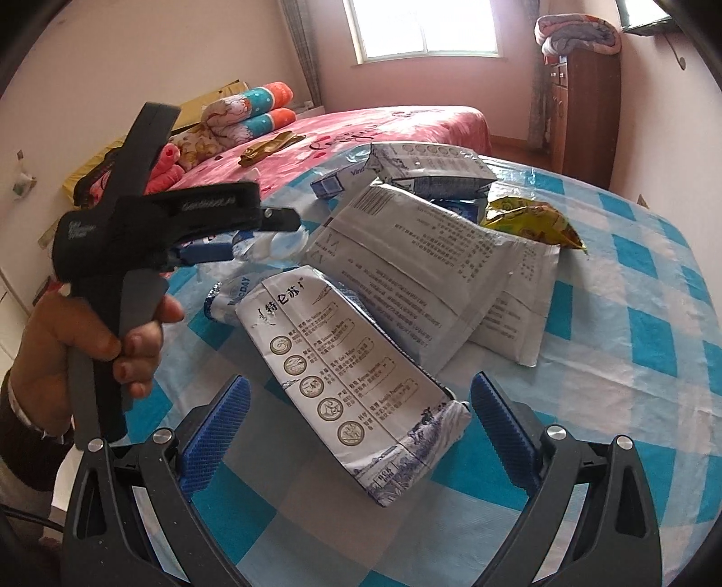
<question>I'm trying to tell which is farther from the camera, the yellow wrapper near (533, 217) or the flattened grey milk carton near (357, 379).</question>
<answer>yellow wrapper</answer>
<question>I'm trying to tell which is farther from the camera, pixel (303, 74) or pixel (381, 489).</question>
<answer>pixel (303, 74)</answer>
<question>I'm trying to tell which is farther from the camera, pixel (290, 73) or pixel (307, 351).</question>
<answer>pixel (290, 73)</answer>
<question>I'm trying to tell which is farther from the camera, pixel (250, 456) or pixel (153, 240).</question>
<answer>pixel (250, 456)</answer>
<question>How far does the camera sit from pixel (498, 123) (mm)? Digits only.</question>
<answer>1888</answer>
